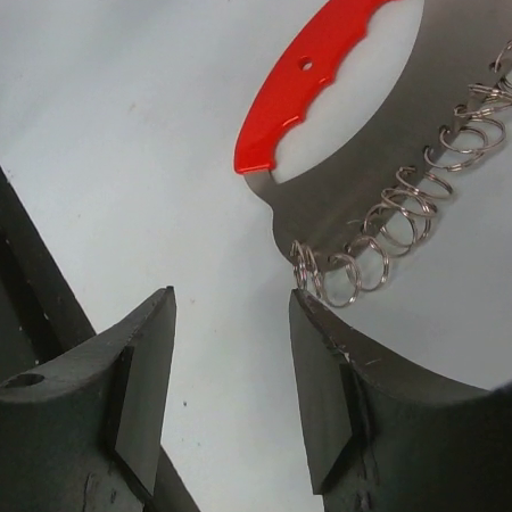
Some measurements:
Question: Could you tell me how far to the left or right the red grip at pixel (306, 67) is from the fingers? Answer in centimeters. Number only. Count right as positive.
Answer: +3.5

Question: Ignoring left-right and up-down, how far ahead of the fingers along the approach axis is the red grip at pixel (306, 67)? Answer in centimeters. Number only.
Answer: 11.9

